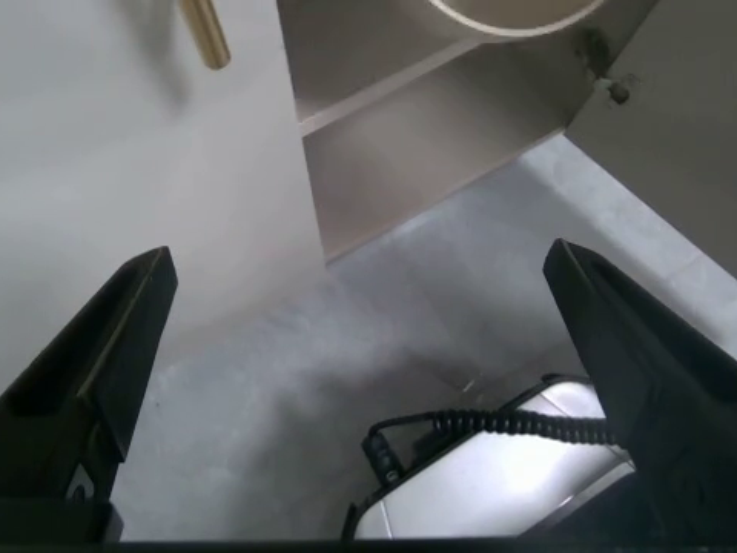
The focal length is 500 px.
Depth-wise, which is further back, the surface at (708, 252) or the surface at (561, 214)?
the surface at (561, 214)

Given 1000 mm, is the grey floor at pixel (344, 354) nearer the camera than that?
yep

